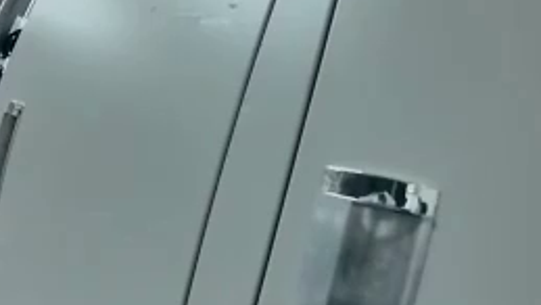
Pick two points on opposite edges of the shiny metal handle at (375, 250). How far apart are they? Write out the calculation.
Real span ~ 3.9 cm
Edge pixels: (314, 235), (422, 262)
Span in pixels = sqrt((422 - 314)**2 + (262 - 235)**2) = 111 px
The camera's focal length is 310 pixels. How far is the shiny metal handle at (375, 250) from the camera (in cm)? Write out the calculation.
Distance from the camera = focal length * real span / span in pixels = 310 * 3.9 / 111 = 10.9 cm
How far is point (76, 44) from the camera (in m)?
0.193
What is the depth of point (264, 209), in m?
0.121
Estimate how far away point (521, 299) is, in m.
0.086
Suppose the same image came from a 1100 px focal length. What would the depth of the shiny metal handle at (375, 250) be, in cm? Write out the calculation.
Distance from the camera = focal length * real span / span in pixels = 1100 * 3.9 / 111 = 38.6 cm
